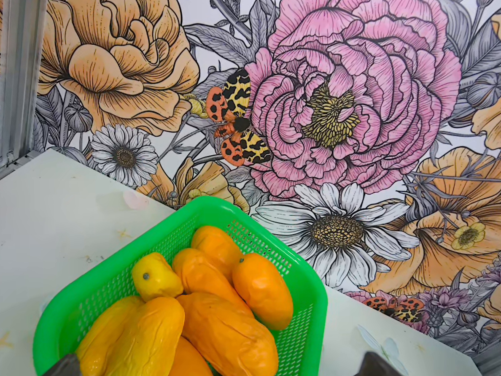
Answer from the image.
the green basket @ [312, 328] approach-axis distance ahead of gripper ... 22 centimeters
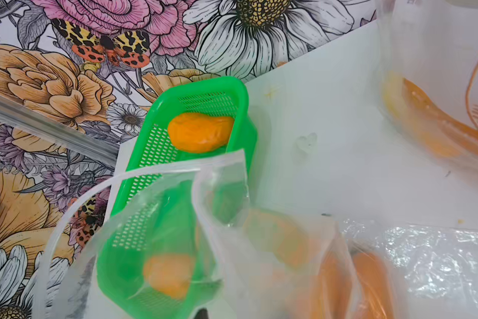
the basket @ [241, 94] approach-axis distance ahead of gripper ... 33 centimeters
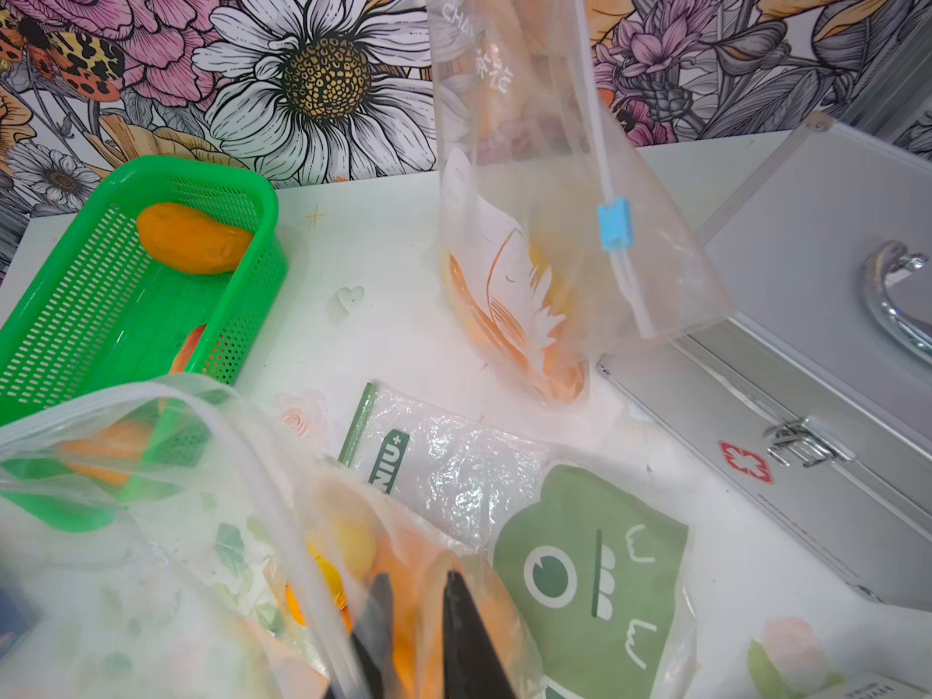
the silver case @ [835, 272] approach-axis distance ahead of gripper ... 16 centimeters
